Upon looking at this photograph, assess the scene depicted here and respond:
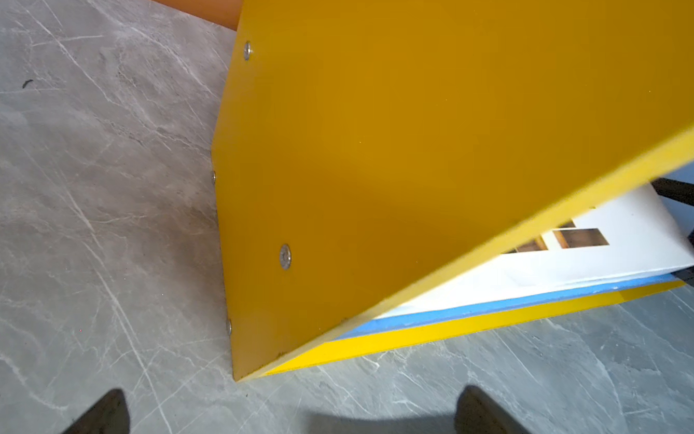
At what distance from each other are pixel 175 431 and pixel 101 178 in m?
0.192

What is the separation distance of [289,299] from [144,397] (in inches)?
5.85

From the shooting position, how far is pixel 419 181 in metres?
0.085

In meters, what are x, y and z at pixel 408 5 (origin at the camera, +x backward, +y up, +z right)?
(-0.086, 0.048, 0.014)

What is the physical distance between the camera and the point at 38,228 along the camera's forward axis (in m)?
0.226

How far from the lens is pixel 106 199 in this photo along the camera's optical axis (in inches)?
10.18

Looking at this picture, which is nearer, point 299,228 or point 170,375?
point 299,228

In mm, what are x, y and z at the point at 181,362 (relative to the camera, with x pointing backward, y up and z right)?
(-237, -98, -119)

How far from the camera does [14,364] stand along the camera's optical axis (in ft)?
0.625

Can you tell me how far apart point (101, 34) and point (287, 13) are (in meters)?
0.300

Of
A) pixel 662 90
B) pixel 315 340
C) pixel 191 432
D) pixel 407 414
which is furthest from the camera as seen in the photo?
pixel 407 414

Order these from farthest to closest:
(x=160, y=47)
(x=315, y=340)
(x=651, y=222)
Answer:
1. (x=160, y=47)
2. (x=651, y=222)
3. (x=315, y=340)

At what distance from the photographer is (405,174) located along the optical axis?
0.089 m

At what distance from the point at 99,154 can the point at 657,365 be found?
0.662 metres

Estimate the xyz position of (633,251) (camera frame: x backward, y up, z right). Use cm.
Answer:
(-23.9, -1.9, 16.8)

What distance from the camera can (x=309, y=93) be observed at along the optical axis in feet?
0.444

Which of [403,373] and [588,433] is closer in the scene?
[403,373]

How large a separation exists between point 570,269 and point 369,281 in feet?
0.480

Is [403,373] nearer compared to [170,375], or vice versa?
[170,375]

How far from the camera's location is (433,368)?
334 millimetres

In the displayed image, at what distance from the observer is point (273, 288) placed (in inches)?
6.84

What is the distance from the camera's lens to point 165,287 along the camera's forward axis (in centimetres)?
25.3

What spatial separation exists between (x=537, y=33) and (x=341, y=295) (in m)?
0.082
